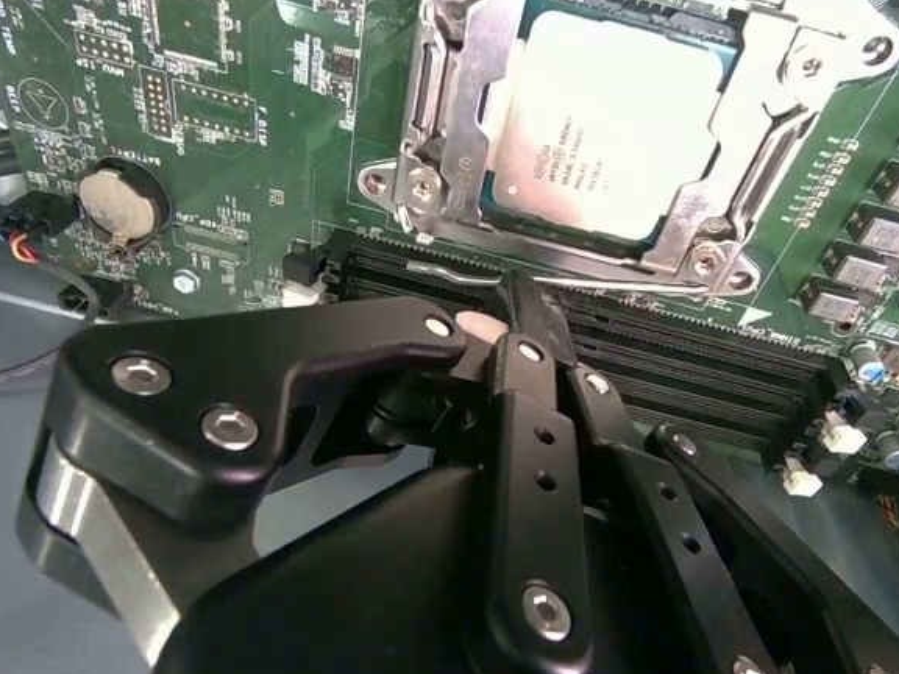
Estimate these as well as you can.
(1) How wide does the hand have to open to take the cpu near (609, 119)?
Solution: 4.4 centimetres
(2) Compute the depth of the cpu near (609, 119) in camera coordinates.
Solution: 12.9 centimetres
